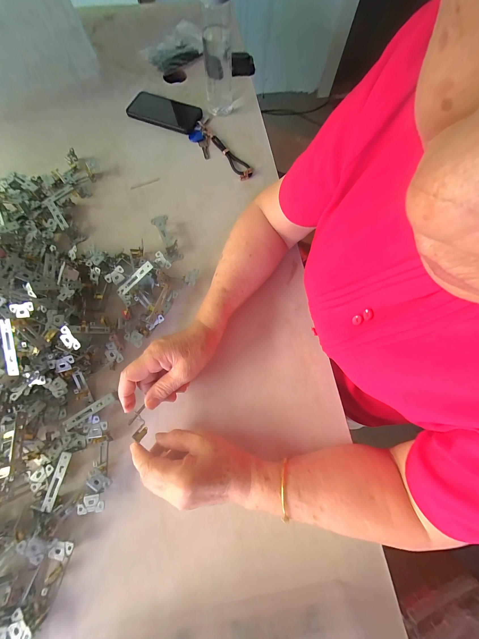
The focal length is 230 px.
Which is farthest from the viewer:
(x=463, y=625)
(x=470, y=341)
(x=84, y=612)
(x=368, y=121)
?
(x=463, y=625)

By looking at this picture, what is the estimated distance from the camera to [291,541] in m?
0.304

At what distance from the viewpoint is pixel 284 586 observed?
291 millimetres

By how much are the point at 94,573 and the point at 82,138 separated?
774 mm

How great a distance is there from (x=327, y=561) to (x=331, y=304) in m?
0.337

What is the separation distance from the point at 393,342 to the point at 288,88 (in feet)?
7.036

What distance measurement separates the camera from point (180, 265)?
41.9 cm

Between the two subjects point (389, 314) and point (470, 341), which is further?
point (389, 314)

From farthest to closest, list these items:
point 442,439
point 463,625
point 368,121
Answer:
point 463,625
point 442,439
point 368,121

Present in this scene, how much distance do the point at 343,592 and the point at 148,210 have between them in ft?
2.182

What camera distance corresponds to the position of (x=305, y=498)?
0.866 feet

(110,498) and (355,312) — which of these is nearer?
(355,312)

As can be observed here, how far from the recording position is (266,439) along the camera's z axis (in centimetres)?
33.1

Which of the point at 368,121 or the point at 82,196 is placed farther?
the point at 82,196

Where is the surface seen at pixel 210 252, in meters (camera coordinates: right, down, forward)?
(-0.054, -0.126, 0.424)

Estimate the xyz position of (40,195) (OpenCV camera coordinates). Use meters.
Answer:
(-0.394, -0.246, 0.450)

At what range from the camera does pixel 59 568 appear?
285 mm

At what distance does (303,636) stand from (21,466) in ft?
1.233

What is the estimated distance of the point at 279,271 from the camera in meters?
0.414

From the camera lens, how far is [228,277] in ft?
1.121

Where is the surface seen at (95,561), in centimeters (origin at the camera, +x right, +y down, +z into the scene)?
(-18.5, 31.1, 29.2)

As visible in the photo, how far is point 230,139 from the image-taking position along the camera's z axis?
515 millimetres

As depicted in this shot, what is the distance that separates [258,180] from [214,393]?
0.439m
